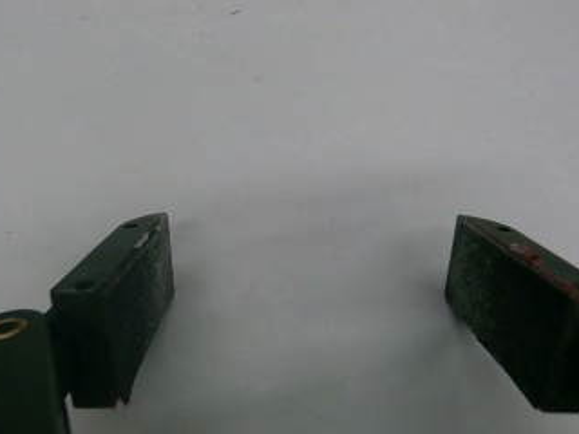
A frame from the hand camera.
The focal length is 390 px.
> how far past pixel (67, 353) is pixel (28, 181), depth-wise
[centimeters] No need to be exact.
That's about 6 cm.
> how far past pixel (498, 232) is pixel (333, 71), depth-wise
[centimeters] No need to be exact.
That's about 7 cm.
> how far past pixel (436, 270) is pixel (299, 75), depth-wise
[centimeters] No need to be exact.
That's about 3 cm.
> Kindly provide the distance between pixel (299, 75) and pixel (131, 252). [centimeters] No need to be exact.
~10 cm
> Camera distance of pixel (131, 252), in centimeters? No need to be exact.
The depth is 8 cm.
